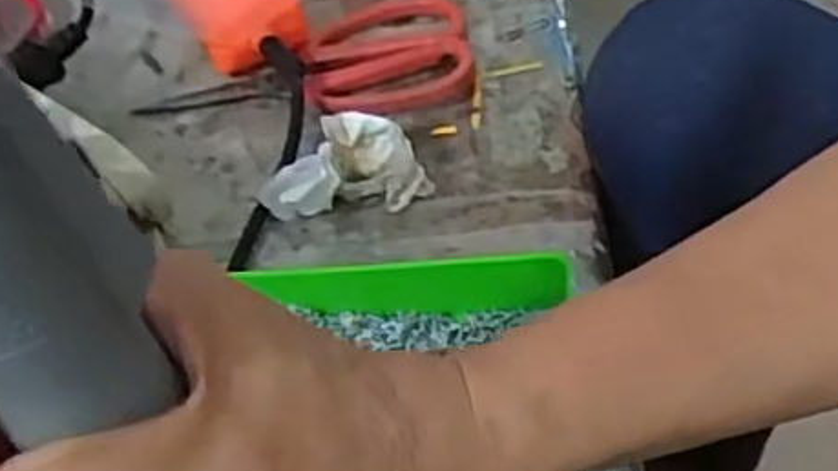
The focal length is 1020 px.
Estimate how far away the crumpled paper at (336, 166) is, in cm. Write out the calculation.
Edge pixels: (257, 198), (435, 184)
Real size ≈ 7.8 cm
Size in the image = √((435 − 257)² + (198 − 184)²) = 179 px
Distance from the camera = focal length × real size ÷ size in the image = 1020 × 7.8 ÷ 179 = 44.4 cm
